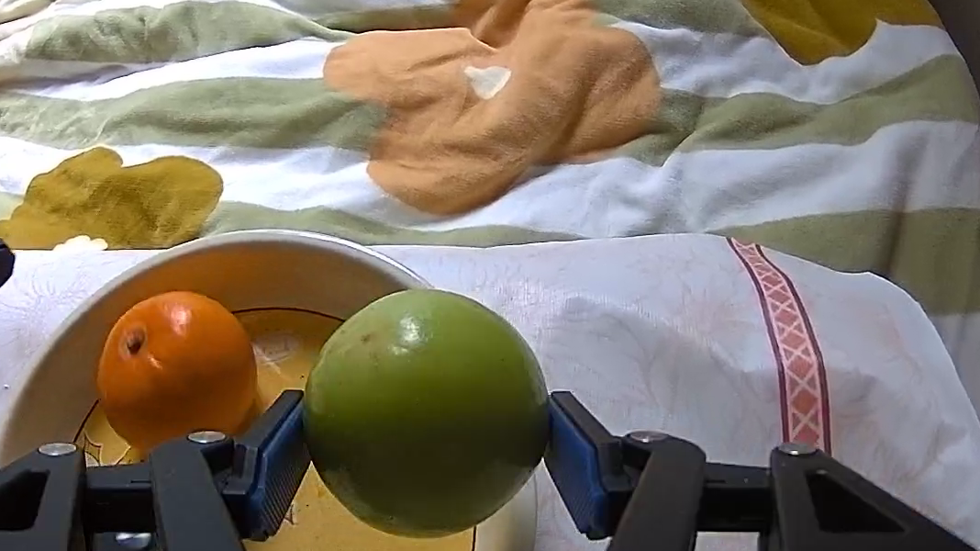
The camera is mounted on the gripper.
Work out whether the green apple or the striped flowered quilt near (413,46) is the more distant one.
Answer:
the striped flowered quilt
Work out whether the orange or the dish is the more distant one.
Answer:
the dish
How far should the jaws open to grab the green apple? Roughly is fine.
Answer:
0.05m
Quick check: how far is the green apple near (426,408) from the striped flowered quilt? Roughly is fine.
Answer:
0.52m
Distance of the orange near (179,373) relative to the dish near (81,331)? Roughly is fine.
Answer:
0.07m
